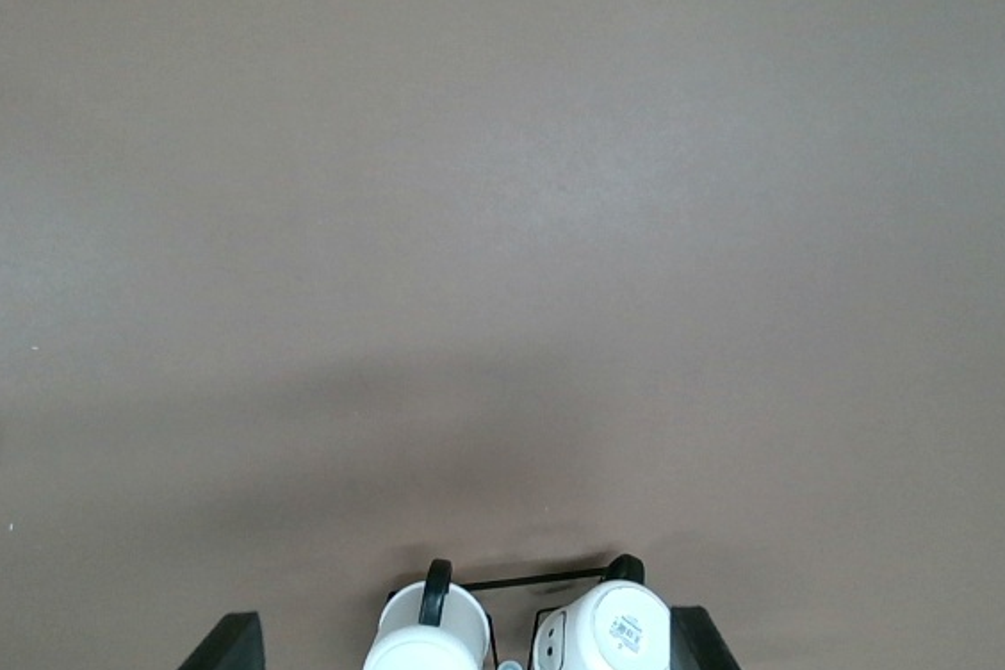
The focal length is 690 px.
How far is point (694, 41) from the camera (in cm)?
56.3
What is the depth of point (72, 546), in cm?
63.3
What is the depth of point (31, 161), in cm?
57.4
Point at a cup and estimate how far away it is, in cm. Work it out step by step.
Pixel: (432, 638)
Edge pixels: (377, 632), (479, 668)
Size in pixels = sqrt((479 - 377)^2 + (668 - 632)^2) = 108 px
Actual size ≈ 8.1 cm
Depth = focal length * actual size / size in pixels = 690 * 8.1 / 108 = 51.8 cm
